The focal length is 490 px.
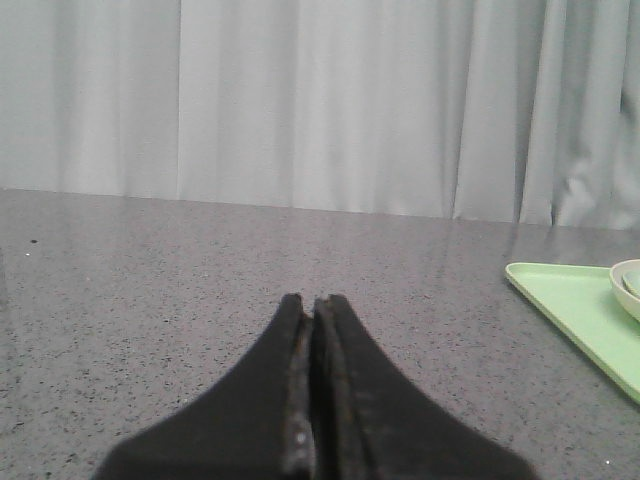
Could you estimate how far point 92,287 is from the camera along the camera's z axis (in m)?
0.432

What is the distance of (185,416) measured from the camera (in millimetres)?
68

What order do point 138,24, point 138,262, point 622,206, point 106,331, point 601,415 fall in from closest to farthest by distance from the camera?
point 601,415 → point 106,331 → point 138,262 → point 138,24 → point 622,206

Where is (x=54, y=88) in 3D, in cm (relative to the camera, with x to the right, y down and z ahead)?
(-39.3, -19.1, 72.9)

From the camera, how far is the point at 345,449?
72 mm

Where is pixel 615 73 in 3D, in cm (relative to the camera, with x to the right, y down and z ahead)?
(44.0, -21.5, 73.8)

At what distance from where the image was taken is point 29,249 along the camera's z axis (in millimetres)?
515

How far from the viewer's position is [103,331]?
357mm

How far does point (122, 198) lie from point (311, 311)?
18.62 inches

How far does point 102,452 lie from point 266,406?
0.709 feet

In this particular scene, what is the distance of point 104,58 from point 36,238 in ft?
1.002

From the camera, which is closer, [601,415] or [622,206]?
[601,415]

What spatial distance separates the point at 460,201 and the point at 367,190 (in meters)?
0.149

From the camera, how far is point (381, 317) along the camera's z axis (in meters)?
0.410

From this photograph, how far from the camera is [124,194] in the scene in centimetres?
77.1

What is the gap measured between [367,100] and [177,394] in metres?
0.552

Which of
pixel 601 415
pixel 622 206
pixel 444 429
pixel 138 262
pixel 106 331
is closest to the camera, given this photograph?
pixel 444 429

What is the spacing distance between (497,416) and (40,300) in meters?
0.351

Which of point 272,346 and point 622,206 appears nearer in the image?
point 272,346

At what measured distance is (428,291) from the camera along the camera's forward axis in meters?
0.473

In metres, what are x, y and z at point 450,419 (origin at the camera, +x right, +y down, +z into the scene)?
(0.018, 0.028, 0.069)

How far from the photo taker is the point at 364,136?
754 mm
